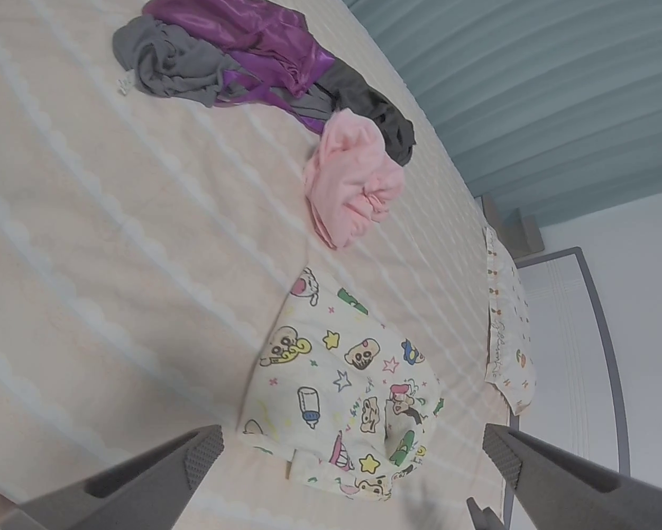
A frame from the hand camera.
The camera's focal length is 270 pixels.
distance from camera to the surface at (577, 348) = 86.1 cm
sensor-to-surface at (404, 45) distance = 112.3 cm
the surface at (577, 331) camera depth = 90.5 cm
